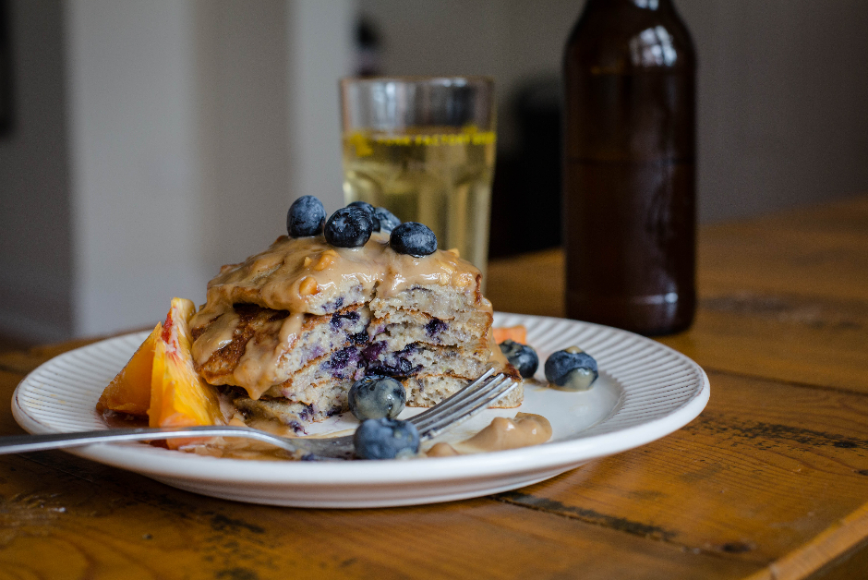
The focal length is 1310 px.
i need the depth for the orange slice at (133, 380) About 41.9 cm
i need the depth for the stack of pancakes About 46.8 cm
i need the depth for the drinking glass About 62.0 cm
